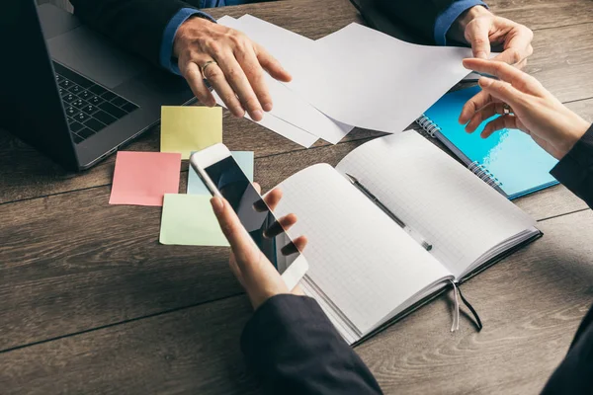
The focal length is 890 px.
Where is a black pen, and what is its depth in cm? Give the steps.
Location: (389, 213)
Edges: (346, 174), (431, 249)
Apparent span = √((431 - 346)² + (249 - 174)²) = 113 px
Real span ≈ 11.1 cm
Distance = focal length × real span / apparent span = 890 × 11.1 / 113 = 87.4 cm
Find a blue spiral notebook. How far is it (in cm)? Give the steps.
Location: (492, 151)
Edges: (429, 109), (550, 186)
Apparent span = √((550 - 429)² + (186 - 109)²) = 143 px
Real span ≈ 15.8 cm
Distance = focal length × real span / apparent span = 890 × 15.8 / 143 = 98.3 cm
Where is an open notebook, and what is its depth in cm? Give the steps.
Location: (379, 245)
Edges: (305, 251), (517, 207)
Apparent span = √((517 - 305)² + (251 - 207)²) = 217 px
Real span ≈ 21.2 cm
Distance = focal length × real span / apparent span = 890 × 21.2 / 217 = 86.9 cm
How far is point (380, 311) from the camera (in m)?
0.807
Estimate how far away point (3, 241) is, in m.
0.854
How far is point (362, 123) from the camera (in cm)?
100.0
